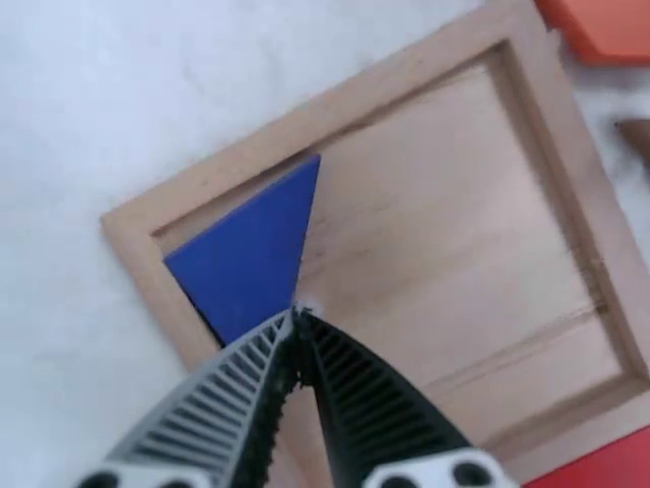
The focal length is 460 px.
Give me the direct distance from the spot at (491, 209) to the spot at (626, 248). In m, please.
0.041 m
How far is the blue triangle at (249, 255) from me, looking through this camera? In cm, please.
12.3 cm
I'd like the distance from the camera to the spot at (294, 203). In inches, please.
4.8 in
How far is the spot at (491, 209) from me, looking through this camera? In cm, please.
12.6 cm
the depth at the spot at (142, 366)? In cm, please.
13.1 cm
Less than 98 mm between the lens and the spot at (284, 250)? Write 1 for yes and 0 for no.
0
